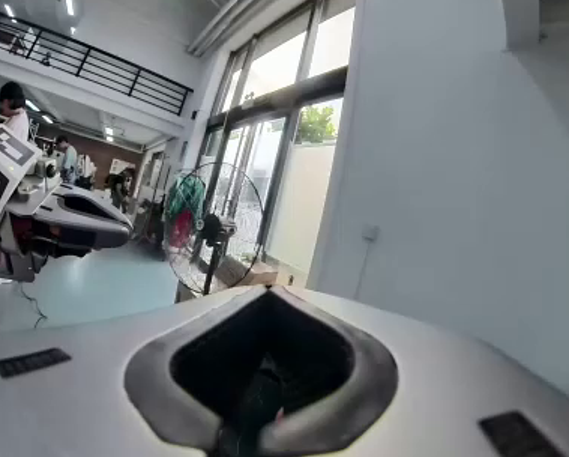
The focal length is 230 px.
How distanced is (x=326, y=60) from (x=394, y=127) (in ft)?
5.092

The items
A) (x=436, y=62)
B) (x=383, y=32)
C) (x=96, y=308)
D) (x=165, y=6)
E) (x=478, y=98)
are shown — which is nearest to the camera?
(x=478, y=98)

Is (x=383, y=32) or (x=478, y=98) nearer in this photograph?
(x=478, y=98)

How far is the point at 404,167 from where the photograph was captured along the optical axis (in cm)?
121.1

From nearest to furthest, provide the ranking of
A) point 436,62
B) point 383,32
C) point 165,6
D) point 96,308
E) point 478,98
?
point 478,98
point 436,62
point 383,32
point 96,308
point 165,6

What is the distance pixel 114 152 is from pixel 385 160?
6.997 metres

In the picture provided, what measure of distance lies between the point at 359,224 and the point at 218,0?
4.841 metres

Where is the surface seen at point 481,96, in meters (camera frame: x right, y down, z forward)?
(1.084, -0.636, 0.866)

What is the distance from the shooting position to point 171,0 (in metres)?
3.047

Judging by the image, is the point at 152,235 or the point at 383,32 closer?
the point at 383,32

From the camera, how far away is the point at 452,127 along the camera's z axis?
999 mm

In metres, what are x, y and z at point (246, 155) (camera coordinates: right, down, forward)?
(-0.518, -0.985, 2.954)

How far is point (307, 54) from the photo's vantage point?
2224 millimetres

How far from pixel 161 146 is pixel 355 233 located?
5429 millimetres

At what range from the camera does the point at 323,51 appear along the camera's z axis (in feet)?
7.069

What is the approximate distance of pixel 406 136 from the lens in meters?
1.198

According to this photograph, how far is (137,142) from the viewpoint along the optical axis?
525.5 centimetres

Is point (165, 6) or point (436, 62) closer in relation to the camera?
point (436, 62)

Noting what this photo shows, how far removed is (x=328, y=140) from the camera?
206.4 centimetres

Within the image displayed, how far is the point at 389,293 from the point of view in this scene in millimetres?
1240

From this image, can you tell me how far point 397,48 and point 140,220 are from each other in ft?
15.114

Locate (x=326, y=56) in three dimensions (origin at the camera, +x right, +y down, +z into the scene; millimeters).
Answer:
(519, -1961, 2118)

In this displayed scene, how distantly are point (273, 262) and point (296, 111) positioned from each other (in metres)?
1.688
